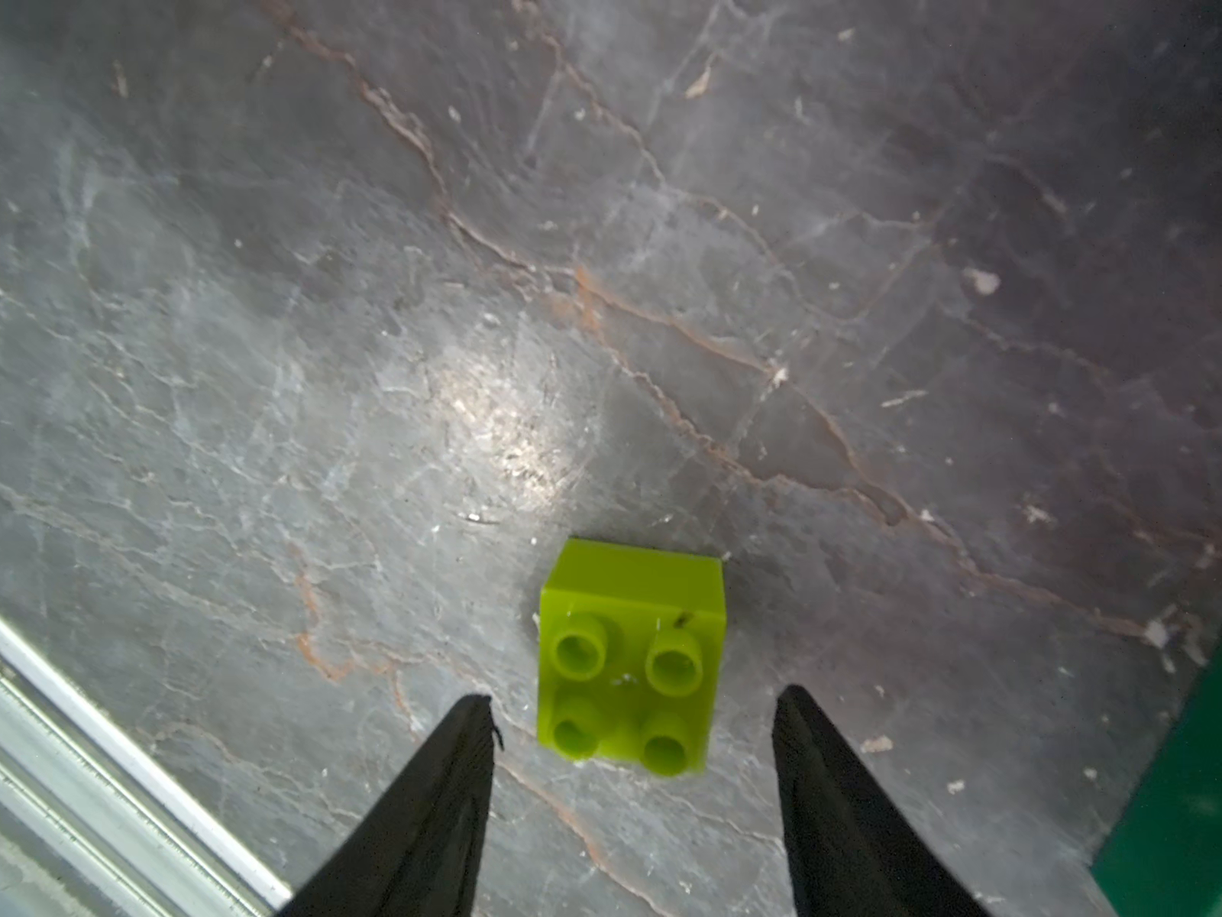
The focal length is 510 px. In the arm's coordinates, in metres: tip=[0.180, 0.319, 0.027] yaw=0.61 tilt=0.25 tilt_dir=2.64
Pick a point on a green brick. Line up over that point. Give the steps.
Green brick: at (632, 641)
Going straight down, the gripper lands at: (631, 738)
Error right in the image: about 0.000 m
Error up in the image: about 0.021 m
Image right, in the arm's axes = (cos(yaw), sin(yaw)) = (cos(0.61), sin(0.61)) = (0.820, 0.573)
Image up, in the arm's axes = (-sin(yaw), cos(yaw)) = (-0.573, 0.820)
Move = error right * image right + error up * image up = 0.000 * (0.820, 0.573) + 0.021 * (-0.573, 0.820) = (-0.012, 0.017) m
New position = tip + move = (0.180, 0.319) + (-0.012, 0.017) = (0.168, 0.336) m
Distance to move = sqrt((-0.012)^2 + 0.017^2) = 0.021 m
Lined up before the move (within 0.02 m)? 0.021 >= 0.02, so no
